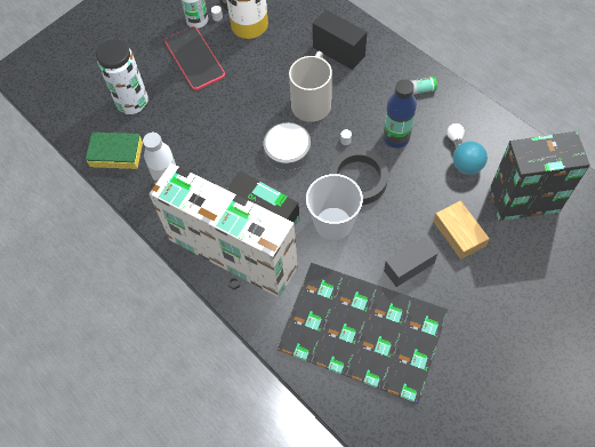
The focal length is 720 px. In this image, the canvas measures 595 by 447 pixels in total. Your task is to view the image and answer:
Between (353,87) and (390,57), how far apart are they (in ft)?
0.324

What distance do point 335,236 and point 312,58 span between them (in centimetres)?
32.8

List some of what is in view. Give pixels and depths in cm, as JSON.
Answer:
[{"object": "sponge", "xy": [114, 150], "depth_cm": 130.2}, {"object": "cup", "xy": [334, 205], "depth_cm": 125.8}, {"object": "block", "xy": [460, 230], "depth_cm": 120.7}]

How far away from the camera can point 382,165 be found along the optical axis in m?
1.275

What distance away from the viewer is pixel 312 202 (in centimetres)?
120.9

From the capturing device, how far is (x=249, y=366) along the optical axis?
6.596 ft

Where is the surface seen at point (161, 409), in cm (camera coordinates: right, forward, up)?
(-37.3, 196.3, -51.2)

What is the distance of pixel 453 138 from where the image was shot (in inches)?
51.17

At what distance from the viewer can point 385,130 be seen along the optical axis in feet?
4.249

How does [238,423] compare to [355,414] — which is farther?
[238,423]

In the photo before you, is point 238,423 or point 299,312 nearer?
point 299,312

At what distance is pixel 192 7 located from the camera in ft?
4.612

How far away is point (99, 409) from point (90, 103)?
0.961 m

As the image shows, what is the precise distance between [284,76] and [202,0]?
8.85 inches

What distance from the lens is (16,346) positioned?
6.732 ft

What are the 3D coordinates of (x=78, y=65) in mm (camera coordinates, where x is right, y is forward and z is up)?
(-445, 1430, 321)

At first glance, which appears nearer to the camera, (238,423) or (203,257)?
(203,257)

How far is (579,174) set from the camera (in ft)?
3.721
